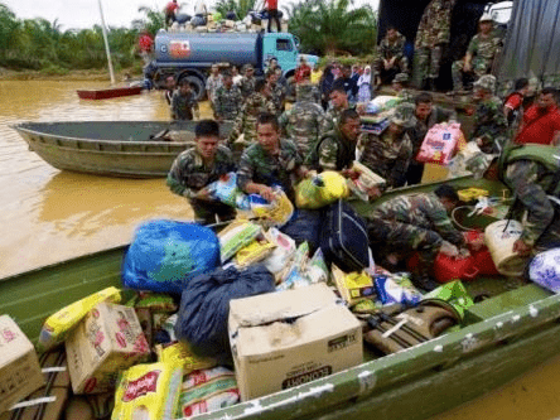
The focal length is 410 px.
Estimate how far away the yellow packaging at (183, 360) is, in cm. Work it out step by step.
Edge pixels: (156, 348), (216, 364)
Physical size: about 33.0 cm
Size in the image = sqrt((216 - 156)^2 + (364 - 348)^2) = 62 px
Distance = focal length * physical size / size in the image = 410 * 33.0 / 62 = 218.2 cm
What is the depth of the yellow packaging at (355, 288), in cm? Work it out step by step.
Edge pixels: (332, 281), (373, 281)
Physical size: about 28.3 cm
Size in the image = 373 - 332 = 41 px
Distance = focal length * physical size / size in the image = 410 * 28.3 / 41 = 283.0 cm
